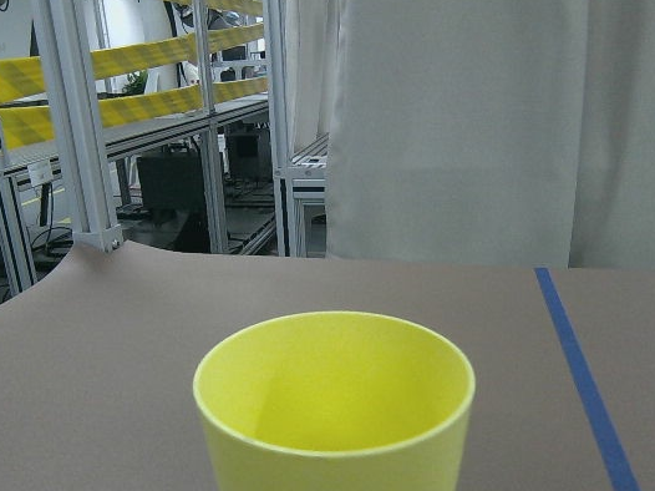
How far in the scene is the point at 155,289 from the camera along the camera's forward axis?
1.669 ft

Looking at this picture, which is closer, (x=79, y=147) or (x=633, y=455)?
(x=633, y=455)

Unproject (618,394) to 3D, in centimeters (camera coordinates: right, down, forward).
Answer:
(16.0, 8.2, 32.3)

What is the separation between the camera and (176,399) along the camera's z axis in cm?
34.0

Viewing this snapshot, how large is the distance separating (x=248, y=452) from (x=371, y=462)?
29 mm

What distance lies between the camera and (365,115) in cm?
85.1

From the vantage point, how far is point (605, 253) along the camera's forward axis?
81.8 cm

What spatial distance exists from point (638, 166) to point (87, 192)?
64.3 centimetres

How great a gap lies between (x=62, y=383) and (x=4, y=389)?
0.117 ft

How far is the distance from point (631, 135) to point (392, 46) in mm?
323

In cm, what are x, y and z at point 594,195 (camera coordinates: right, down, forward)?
(35.8, -6.7, 79.4)

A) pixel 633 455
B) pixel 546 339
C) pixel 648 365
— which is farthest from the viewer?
pixel 546 339

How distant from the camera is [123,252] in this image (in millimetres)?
612

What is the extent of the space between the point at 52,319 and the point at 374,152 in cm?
54.3

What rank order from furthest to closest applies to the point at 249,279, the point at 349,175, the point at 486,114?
the point at 349,175
the point at 486,114
the point at 249,279

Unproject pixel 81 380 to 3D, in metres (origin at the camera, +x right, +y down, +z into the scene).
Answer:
(-0.158, 0.087, 0.363)

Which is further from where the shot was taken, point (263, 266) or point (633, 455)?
point (263, 266)

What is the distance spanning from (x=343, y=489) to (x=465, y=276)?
1.267 ft

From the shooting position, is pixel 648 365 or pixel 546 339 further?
pixel 546 339

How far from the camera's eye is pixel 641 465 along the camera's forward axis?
0.879ft

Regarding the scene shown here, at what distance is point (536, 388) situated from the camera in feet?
1.088

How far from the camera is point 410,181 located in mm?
865

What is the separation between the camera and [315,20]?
1.174 meters
